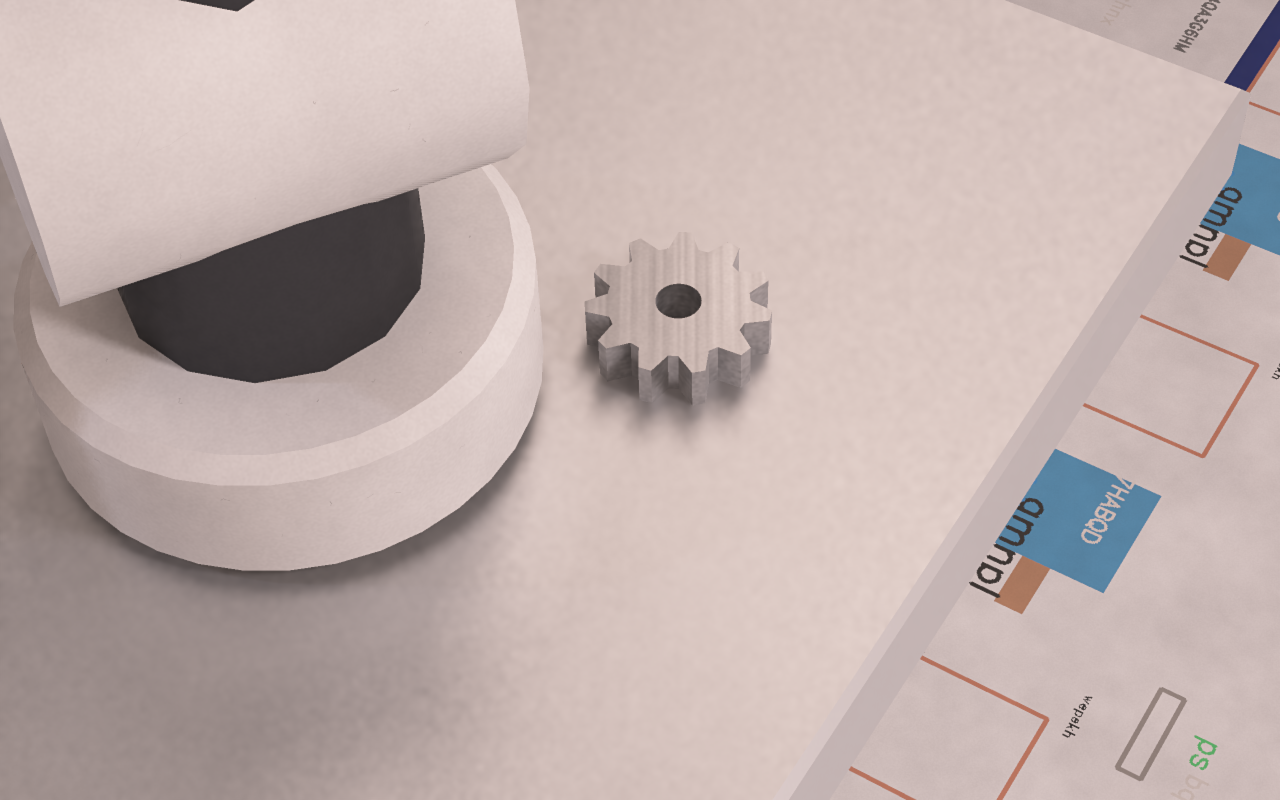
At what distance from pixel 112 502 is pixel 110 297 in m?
0.040

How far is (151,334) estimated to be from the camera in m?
0.443

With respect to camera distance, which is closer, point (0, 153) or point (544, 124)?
point (0, 153)

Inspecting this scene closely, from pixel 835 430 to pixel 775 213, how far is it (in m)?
0.061

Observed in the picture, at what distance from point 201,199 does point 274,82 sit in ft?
0.077

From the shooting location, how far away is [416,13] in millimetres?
383

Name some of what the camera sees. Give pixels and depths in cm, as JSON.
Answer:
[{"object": "gear", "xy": [669, 342], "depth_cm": 47.7}]

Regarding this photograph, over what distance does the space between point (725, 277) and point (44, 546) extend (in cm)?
14.7

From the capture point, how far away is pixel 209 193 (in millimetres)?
385

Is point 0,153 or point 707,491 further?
point 707,491

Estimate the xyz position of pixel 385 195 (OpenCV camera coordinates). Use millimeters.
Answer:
(-45, -36, 417)

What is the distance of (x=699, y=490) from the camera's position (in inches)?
18.37

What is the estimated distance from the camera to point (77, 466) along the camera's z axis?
0.451 meters

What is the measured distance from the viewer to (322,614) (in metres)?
0.450

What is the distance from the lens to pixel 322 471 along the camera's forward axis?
43.2cm

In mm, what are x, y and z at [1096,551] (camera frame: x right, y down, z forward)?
(239, 79, 1241)

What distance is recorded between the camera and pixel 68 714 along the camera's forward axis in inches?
17.22

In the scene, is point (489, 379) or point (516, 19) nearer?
point (516, 19)
